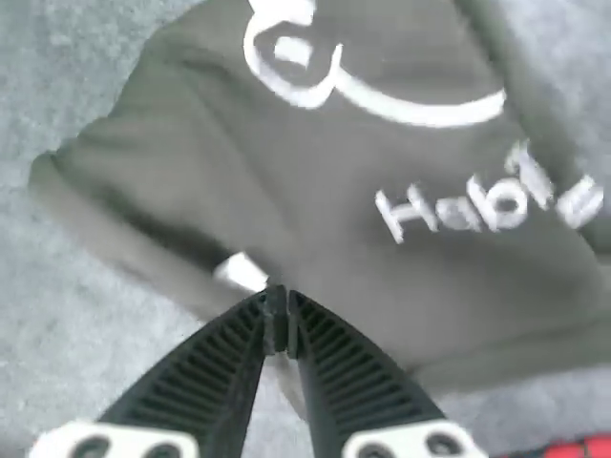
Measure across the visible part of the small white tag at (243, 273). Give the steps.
True span ≈ 1.2 cm
Edges: (233, 285), (254, 263)
Span in pixels = √((254 − 233)² + (285 − 263)²) = 30 px
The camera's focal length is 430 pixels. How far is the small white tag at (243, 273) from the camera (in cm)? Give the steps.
Distance from the camera = focal length × true span ÷ span in pixels = 430 × 1.2 ÷ 30 = 17.2 cm
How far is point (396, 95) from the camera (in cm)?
15.7
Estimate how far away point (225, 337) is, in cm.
10.8
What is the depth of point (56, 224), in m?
0.180
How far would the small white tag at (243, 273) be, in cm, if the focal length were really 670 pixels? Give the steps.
Distance from the camera = focal length × true span ÷ span in pixels = 670 × 1.2 ÷ 30 = 26.8 cm
